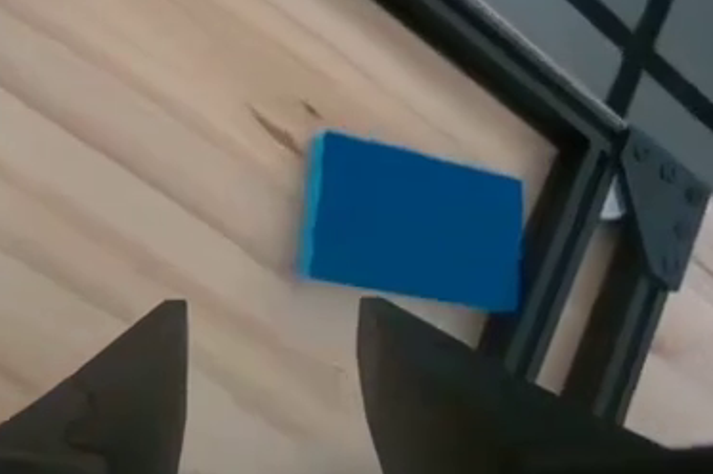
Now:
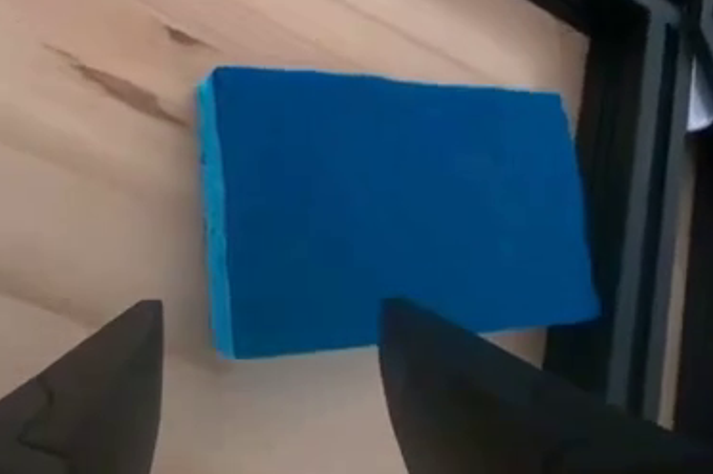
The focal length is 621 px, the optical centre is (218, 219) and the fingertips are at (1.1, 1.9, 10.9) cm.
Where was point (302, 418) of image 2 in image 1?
[335, 322]
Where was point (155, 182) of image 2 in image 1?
[282, 181]
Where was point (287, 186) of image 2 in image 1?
[351, 199]
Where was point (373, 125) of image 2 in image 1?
[406, 177]
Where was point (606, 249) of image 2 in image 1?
[529, 275]
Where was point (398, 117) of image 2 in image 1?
[421, 176]
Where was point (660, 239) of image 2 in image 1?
[563, 275]
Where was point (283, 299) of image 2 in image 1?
[338, 254]
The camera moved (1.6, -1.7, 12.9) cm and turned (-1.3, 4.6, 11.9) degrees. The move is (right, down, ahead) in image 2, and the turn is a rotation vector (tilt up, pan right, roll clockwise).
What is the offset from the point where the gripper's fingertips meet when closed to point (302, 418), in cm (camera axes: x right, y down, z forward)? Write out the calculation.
Match in image 1: (335, 322)
Lens distortion: small
With the camera's turn undone = (335, 322) rotated by (1.3, -4.6, -11.9) degrees = (301, 286)
Parallax in y = 286 − 418 = -132 px
Pixels from centre = 286 − 219 = 67 px
Depth = (focal length × move down − pixels from centre × move ahead) ÷ parallax = (621 × (-1.7) − 67 × 12.9) ÷ (-132) = (-1055.7 − 864.3) ÷ (-132) = -1920 ÷ (-132) = 14.5 cm
Right of the camera = (x − centre x) × depth ÷ focal length = (302 − 218) × 14.5 ÷ 621 = 2.0 cm
Down from the camera = (y − centre y) × depth ÷ focal length = (418 − 219) × 14.5 ÷ 621 = 4.6 cm
From the fingertips = (right, down, depth) − fingertips = (2.0, 4.6, 14.5) − (1.1, 1.9, 10.9) = (0.9, 2.7, 3.6) cm
Between the fingers? no
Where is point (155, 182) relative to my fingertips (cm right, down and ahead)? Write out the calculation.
Match in image 1: (282, 181)
Lens distortion: small
With the camera's turn undone = (282, 181) rotated by (1.3, -4.6, -11.9) degrees = (222, 160)
Parallax in x = 222 − 155 = 67 px
Pixels from centre = 222 − 218 = 4 px
Depth = (focal length × move right − pixels from centre × move ahead) ÷ parallax = (621 × 1.6 − 4 × 12.9) ÷ 67 = (993.6 − 51.6) ÷ 67 = 942 ÷ 67 = 14.1 cm
Right of the camera = (x − centre x) × depth ÷ focal length = (155 − 218) × 14.1 ÷ 621 = -1.4 cm
Down from the camera = (y − centre y) × depth ÷ focal length = (182 − 219) × 14.1 ÷ 621 = -0.8 cm
From the fingertips = (right, down, depth) − fingertips = (-1.4, -0.8, 14.1) − (1.1, 1.9, 10.9) = (-2.5, -2.7, 3.2) cm
Between the fingers? no
